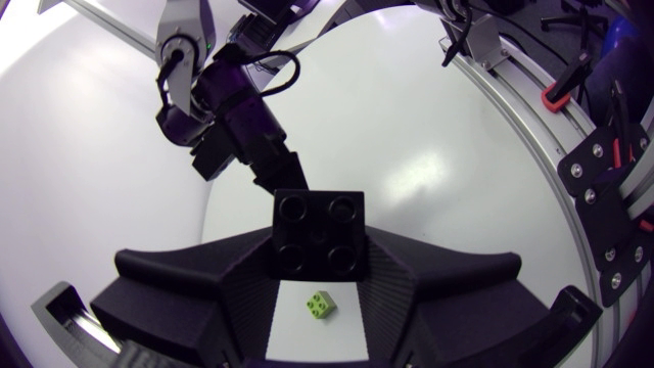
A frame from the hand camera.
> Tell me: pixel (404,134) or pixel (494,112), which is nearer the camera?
pixel (494,112)
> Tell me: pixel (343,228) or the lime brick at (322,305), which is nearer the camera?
pixel (343,228)
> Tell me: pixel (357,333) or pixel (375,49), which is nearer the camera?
pixel (357,333)
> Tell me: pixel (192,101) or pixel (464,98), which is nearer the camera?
pixel (192,101)
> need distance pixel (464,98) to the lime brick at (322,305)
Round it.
approx. 14 in
